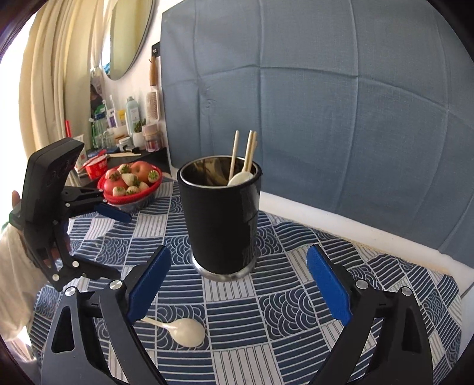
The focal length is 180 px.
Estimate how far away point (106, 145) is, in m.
0.67
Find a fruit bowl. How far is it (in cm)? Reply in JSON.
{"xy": [132, 182], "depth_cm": 37.1}
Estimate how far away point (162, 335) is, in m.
0.17
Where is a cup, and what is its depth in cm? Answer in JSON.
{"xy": [221, 219], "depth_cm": 20.3}
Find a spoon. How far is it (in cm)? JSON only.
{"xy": [185, 329], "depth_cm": 17.6}
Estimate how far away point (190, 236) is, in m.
0.25
